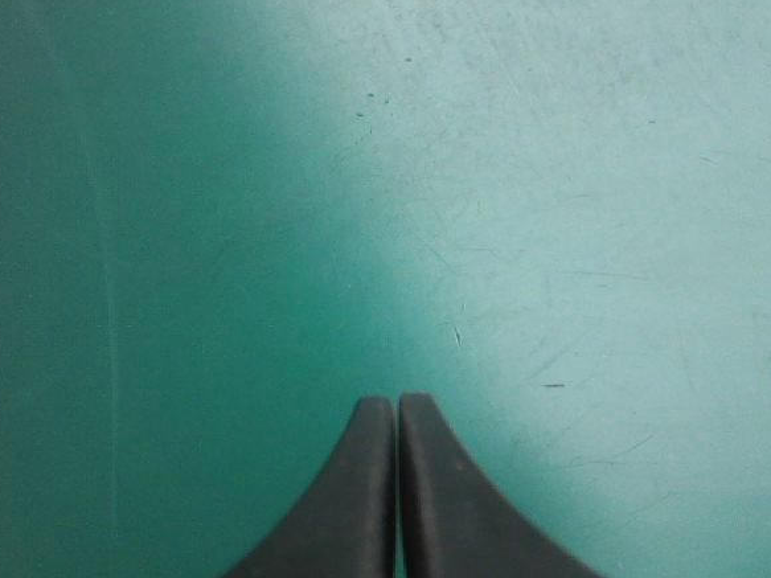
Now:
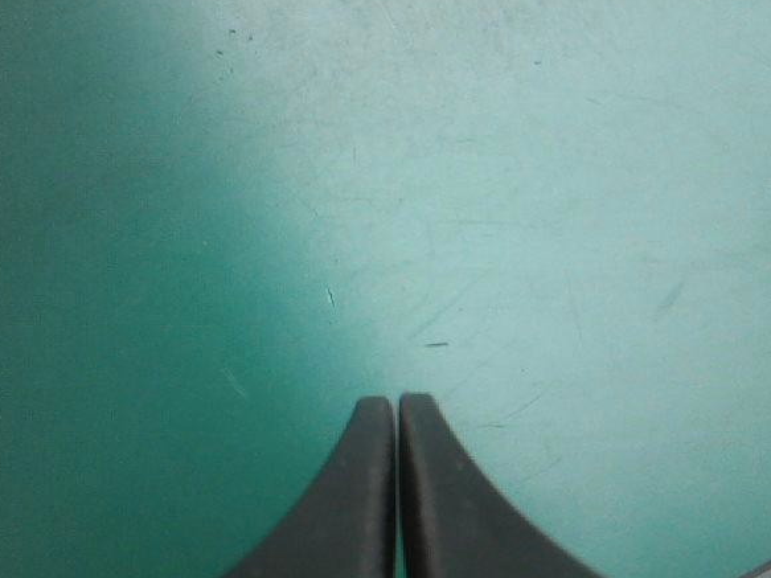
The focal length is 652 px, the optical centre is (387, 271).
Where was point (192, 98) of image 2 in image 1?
[336, 156]
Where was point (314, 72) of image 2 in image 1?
[442, 132]
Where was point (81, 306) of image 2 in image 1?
[247, 338]
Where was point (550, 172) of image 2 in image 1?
[663, 228]
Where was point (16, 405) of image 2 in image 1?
[197, 420]
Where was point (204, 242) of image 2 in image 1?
[347, 285]
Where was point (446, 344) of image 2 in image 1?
[562, 385]
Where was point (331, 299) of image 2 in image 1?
[458, 340]
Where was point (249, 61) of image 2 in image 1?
[384, 122]
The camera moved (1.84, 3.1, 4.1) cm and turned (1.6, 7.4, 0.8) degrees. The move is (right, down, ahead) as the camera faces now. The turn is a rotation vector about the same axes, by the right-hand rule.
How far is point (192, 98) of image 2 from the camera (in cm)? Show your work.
Match in image 1: (336, 156)
Lens distortion: small
Without the rotation = (336, 156) rotated by (-1.6, -7.4, -0.8) degrees = (249, 174)
Disparity in y = 174 - 98 = 76 px
Pixels from centre = 174 - 271 = -97 px
Depth = (focal length * move down - pixels from centre * move ahead) / disparity = (652 * 3.1 - (-97) * 4.1) / 76 = (2021.2 - (-397.7)) / 76 = 2418.9 / 76 = 31.8 cm
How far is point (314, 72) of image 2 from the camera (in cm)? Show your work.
Match in image 1: (442, 132)
Lens distortion: small
Without the rotation = (442, 132) rotated by (-1.6, -7.4, -0.8) degrees = (356, 151)
Disparity in y = 151 - 72 = 79 px
Pixels from centre = 151 - 271 = -120 px
Depth = (focal length * move down - pixels from centre * move ahead) / disparity = (652 * 3.1 - (-120) * 4.1) / 79 = (2021.2 - (-492)) / 79 = 2513.2 / 79 = 31.8 cm
